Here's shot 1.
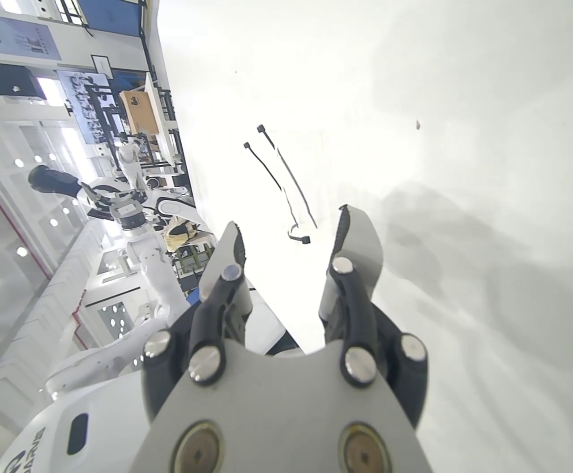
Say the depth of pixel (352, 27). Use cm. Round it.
11 cm

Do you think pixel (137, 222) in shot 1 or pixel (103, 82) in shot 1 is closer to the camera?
Pixel (137, 222) in shot 1

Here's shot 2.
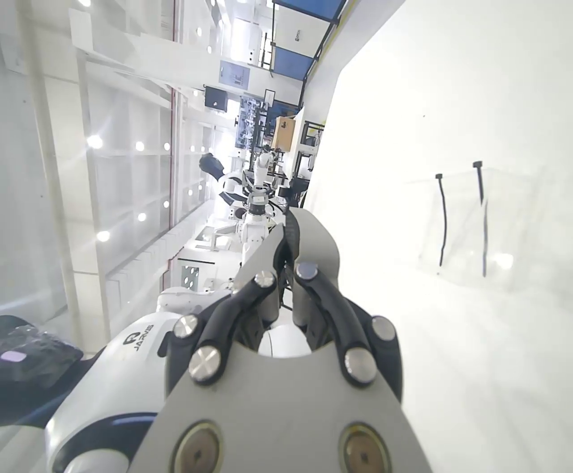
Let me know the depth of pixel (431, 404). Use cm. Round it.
20 cm

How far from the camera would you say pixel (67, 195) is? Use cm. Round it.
270 cm

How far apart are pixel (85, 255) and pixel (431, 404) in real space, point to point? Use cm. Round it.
434 cm

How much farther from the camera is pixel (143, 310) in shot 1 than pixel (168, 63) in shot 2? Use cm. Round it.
88 cm

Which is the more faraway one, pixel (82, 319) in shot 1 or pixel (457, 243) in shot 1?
Pixel (82, 319) in shot 1

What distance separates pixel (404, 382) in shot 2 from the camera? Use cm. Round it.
24 cm

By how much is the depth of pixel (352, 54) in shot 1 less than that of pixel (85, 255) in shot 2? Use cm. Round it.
286 cm

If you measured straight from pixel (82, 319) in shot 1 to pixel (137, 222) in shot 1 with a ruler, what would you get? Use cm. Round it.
487 cm

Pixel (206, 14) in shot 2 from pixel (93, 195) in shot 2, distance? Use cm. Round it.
446 cm

